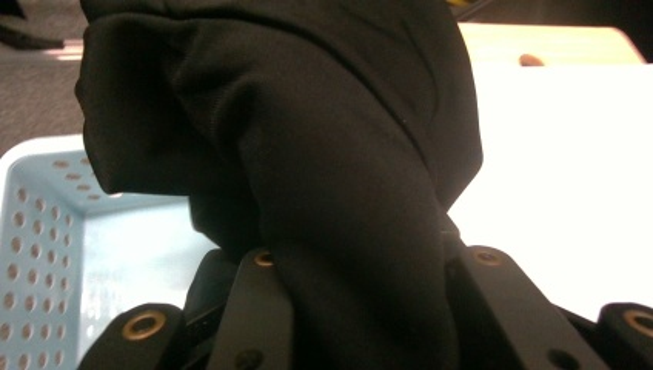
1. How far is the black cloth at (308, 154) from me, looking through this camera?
6.5 cm.
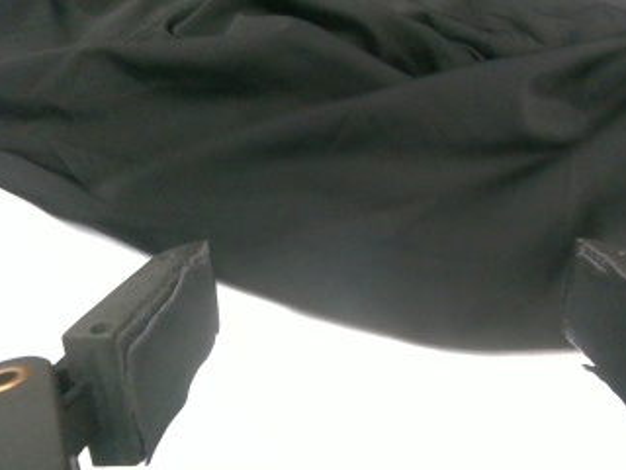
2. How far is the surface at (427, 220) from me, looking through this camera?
16.0 cm.
